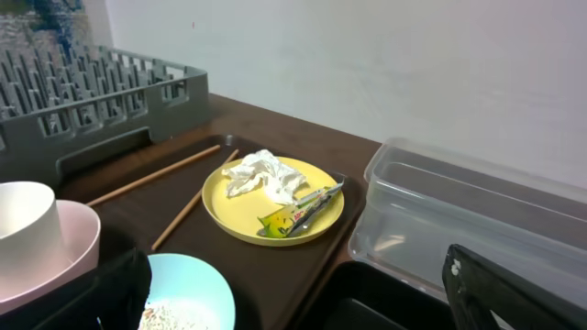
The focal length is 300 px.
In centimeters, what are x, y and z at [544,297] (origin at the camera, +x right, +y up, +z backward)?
(5.4, -2.8, -6.2)

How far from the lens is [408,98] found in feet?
1.829

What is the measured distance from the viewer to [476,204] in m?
0.360

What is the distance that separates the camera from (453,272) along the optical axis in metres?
0.086

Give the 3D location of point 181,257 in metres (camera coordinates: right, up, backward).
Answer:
(-0.092, -0.079, -0.250)

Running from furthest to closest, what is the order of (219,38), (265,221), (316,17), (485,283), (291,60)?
(219,38) → (291,60) → (316,17) → (265,221) → (485,283)

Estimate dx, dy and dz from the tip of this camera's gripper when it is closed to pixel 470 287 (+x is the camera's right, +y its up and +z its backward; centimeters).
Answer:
(4.7, 0.3, 1.8)

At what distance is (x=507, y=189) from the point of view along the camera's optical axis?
0.344m

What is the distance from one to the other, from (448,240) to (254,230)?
0.205 meters

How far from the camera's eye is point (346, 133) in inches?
25.47

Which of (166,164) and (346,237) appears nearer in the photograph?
(346,237)

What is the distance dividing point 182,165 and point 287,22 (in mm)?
374

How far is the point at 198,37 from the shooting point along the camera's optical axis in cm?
75.5

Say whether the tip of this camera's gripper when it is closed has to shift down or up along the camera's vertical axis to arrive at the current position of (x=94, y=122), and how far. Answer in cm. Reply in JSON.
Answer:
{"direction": "up", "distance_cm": 9.4}

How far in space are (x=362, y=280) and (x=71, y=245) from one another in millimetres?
278

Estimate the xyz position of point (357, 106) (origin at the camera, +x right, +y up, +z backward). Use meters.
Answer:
(0.137, 0.118, -0.615)

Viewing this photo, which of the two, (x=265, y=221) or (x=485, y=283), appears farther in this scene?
(x=265, y=221)

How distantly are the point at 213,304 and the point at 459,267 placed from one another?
0.222 metres

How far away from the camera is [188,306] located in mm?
253

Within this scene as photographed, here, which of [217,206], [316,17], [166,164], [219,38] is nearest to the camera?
[217,206]

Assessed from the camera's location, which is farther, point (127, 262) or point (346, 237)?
point (346, 237)

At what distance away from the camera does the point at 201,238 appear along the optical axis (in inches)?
13.11

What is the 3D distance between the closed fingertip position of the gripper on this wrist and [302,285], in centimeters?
21.5

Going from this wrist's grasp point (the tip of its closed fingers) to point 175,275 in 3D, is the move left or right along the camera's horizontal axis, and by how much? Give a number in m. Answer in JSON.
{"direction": "left", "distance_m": 0.098}

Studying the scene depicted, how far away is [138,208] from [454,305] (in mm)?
368

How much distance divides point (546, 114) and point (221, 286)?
539mm

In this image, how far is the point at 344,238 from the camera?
0.352 meters
